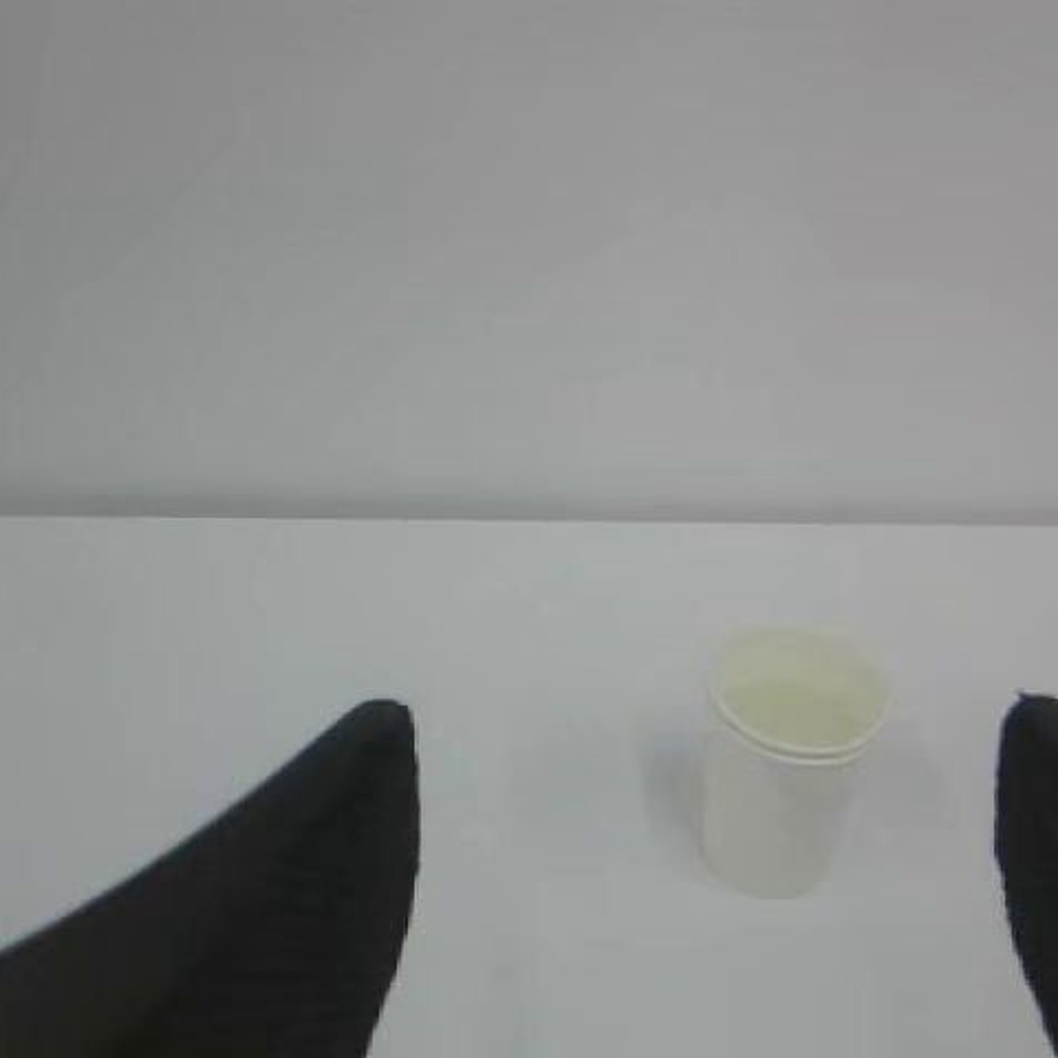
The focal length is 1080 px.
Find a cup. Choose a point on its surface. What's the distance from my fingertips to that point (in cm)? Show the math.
Where the fingertips would meet: at (710, 779), depth: about 12.0 cm
Cup: at (801, 699), depth: about 43.2 cm
Ahead = object depth - fingertip depth = 43.2 - 12.0 = 31.2 cm
Right of the fingertips: about 4.2 cm
Down from the fingertips: about 5.1 cm
Distance = sqrt(ahead^2 + right^2 + down^2) = sqrt(31.2^2 + 4.2^2 + 5.1^2) = 31.9 cm
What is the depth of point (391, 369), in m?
0.584
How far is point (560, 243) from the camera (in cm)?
55.6
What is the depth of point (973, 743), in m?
0.501
